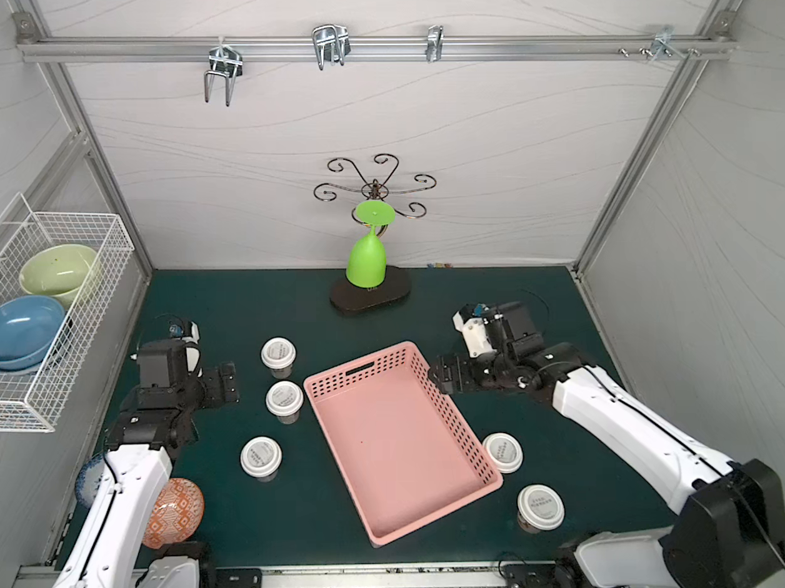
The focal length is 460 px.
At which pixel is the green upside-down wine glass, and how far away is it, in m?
(366, 259), 0.924 m
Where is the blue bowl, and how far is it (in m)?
(17, 334), 0.664 m
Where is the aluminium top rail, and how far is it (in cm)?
(29, 47), 78.6 cm
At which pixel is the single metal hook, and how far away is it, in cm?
(434, 45), 79.9 cm
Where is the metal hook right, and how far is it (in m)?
(662, 41), 0.782 m
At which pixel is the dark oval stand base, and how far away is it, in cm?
(345, 297), 117.0 cm
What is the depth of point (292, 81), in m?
0.888
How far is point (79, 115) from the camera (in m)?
0.914
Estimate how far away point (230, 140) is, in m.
0.991
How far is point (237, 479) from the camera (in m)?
0.829
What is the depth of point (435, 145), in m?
1.000
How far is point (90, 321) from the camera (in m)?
0.699
